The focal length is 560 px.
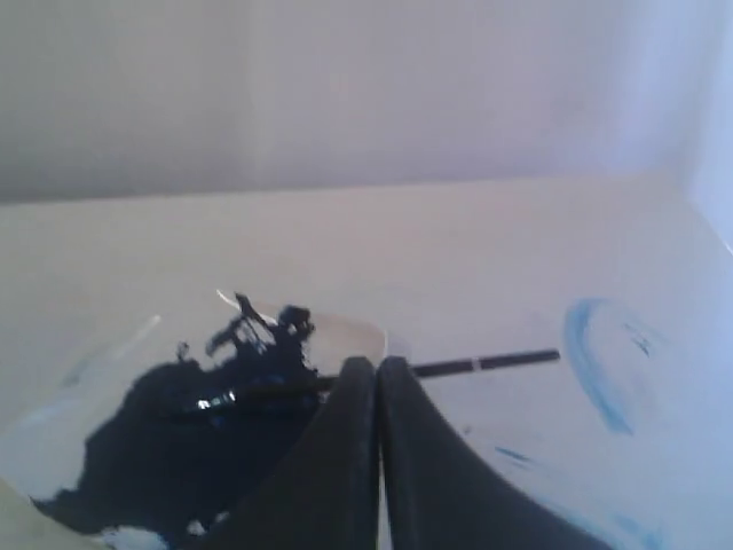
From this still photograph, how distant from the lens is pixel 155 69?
788 millimetres

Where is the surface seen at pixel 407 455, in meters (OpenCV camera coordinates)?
(0.006, 0.029, 0.081)

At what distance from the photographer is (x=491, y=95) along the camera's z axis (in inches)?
29.06

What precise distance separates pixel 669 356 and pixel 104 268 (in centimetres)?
61.5

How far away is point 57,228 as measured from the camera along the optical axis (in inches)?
31.93

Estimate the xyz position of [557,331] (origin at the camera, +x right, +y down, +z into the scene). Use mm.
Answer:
(171, 73, 505)

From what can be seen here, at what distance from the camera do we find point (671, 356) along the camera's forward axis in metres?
0.465

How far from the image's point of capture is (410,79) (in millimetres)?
739

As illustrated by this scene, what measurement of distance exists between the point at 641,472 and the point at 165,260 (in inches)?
21.86

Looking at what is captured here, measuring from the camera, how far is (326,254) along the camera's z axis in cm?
67.2

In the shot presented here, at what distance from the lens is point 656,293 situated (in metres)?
0.541

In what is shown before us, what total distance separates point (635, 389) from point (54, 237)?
28.93 inches

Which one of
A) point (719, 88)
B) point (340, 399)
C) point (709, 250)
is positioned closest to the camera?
point (340, 399)

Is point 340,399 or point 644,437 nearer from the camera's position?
point 340,399

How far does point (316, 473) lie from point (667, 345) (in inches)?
18.84

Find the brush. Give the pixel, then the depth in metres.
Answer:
[482, 367], 0.475 metres

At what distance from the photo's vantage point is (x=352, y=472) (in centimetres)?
7.7

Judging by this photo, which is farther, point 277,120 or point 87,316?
point 277,120
